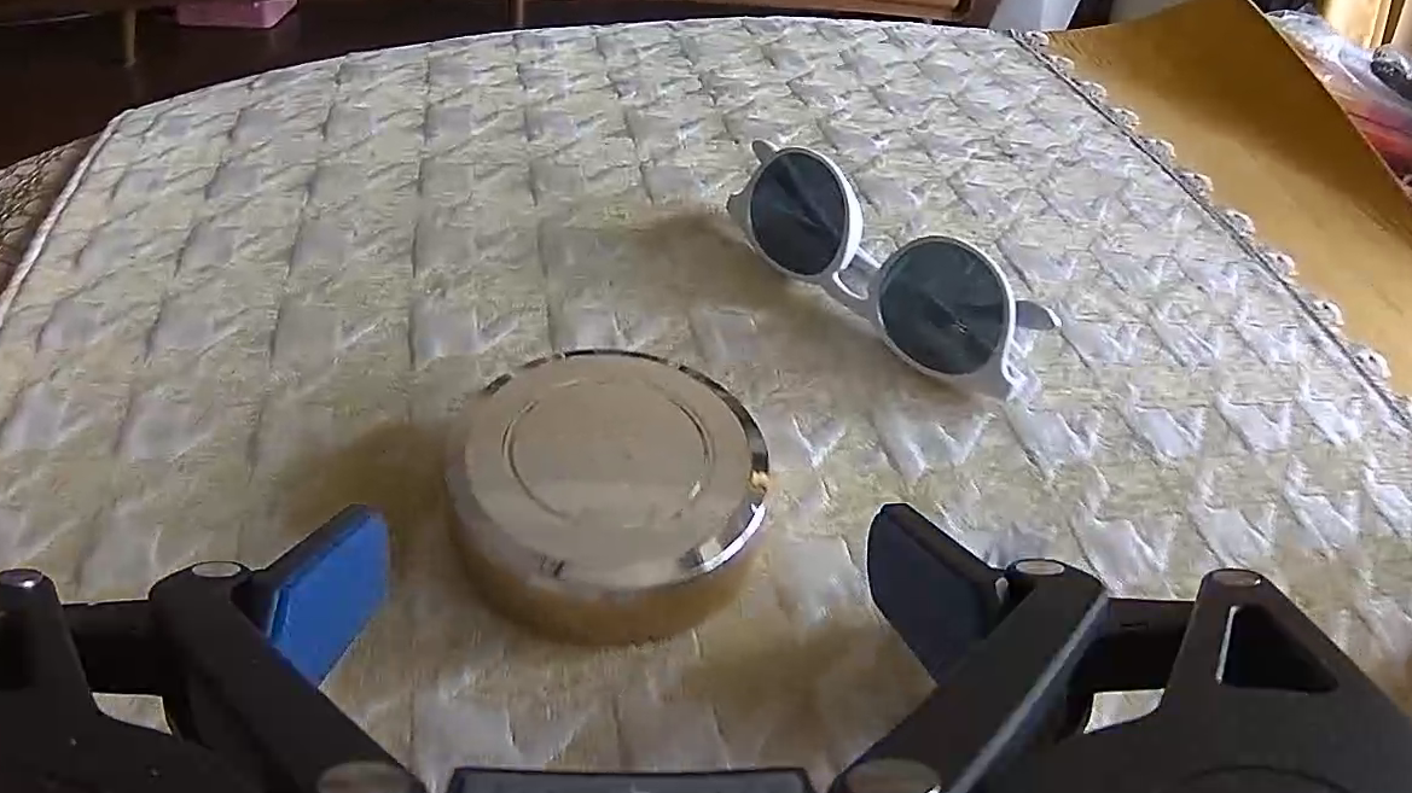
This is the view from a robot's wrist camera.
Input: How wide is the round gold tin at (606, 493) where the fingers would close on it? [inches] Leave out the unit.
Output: 2.8
